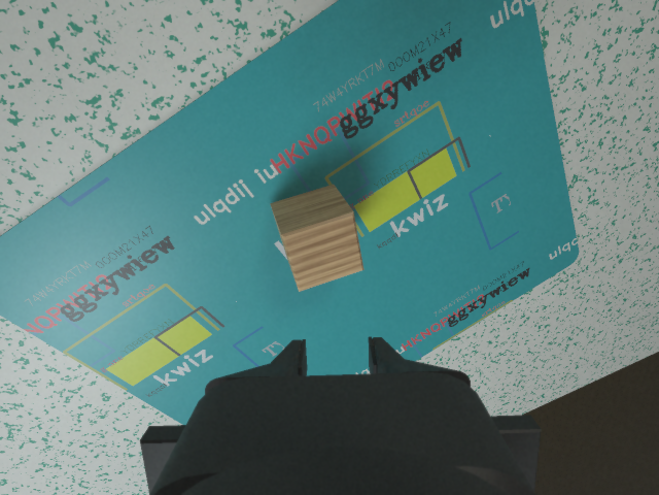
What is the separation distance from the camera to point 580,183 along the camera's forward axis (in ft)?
0.900

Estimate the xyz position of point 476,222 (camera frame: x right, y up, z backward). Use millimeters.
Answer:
(96, 16, -265)

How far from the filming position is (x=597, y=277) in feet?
1.100

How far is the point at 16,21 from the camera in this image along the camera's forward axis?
15.2 centimetres

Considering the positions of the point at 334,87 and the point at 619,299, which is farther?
the point at 619,299

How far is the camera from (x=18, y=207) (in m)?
0.186

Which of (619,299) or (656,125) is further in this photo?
(619,299)

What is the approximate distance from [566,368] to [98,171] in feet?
1.407

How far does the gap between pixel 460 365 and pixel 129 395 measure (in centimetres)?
25.6

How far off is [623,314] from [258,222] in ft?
1.163

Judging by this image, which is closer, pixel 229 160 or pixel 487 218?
pixel 229 160

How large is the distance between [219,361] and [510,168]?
0.728ft

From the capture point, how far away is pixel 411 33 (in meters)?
0.192

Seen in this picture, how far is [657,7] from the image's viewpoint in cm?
22.2

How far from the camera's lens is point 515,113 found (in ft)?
0.758

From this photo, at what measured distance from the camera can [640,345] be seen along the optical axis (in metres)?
0.416

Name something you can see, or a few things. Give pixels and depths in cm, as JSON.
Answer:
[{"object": "block", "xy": [318, 236], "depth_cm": 19.4}]

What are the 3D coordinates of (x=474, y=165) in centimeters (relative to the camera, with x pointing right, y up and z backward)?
(8.6, 4.9, -24.2)
